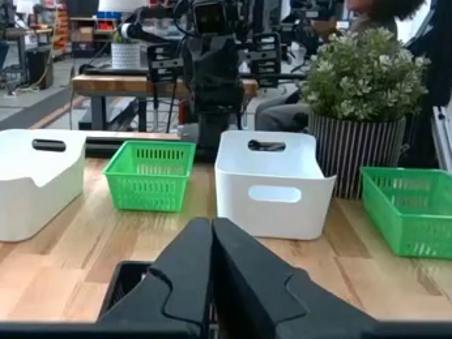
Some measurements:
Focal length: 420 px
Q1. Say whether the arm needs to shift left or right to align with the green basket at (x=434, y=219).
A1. Looks like right.

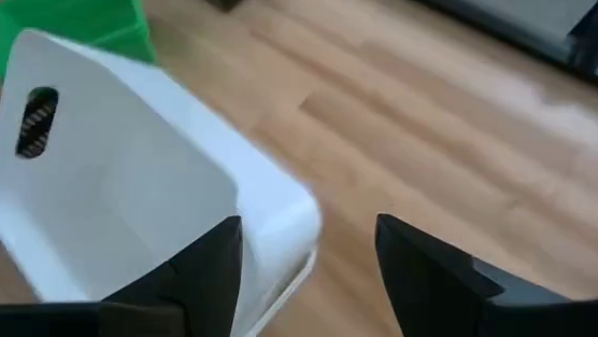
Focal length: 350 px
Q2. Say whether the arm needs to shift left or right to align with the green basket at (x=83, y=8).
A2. Looks like left.

